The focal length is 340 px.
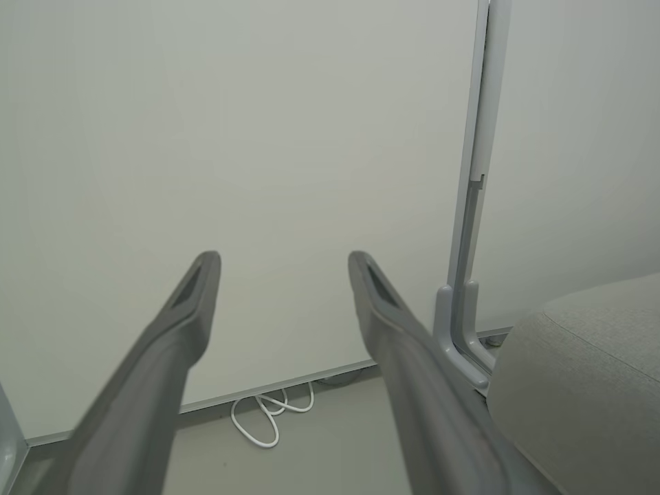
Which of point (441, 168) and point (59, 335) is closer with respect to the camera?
point (59, 335)

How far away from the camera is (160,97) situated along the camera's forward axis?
0.493 meters

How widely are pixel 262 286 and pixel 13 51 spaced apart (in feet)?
1.770

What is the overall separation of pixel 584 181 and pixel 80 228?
1144 millimetres

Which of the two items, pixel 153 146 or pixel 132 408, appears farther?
pixel 153 146

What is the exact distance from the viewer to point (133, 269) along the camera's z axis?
0.559 metres

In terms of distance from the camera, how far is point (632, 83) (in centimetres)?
85.9

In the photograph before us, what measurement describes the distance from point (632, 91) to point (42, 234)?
4.363 ft

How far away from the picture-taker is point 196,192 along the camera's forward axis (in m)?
0.560

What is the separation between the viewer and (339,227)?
2.257 ft

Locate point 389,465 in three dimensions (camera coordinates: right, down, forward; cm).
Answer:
(11.5, 42.2, 67.0)

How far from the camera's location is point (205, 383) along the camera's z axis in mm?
688

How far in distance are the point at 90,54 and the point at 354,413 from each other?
2.795ft

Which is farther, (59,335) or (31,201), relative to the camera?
(59,335)

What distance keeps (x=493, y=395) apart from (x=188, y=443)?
0.612 metres

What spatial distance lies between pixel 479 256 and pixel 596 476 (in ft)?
1.610

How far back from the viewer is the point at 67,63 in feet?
1.417

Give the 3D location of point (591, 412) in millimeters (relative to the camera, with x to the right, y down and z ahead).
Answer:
(338, 214, 461)

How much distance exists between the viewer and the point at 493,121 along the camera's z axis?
74.3 centimetres

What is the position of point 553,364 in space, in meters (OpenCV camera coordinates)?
(0.323, 0.168, 0.516)

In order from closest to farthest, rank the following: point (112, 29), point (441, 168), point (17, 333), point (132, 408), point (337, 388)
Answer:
point (132, 408), point (112, 29), point (17, 333), point (441, 168), point (337, 388)

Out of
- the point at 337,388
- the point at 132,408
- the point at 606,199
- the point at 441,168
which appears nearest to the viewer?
the point at 132,408

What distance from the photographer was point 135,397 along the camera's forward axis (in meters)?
0.059
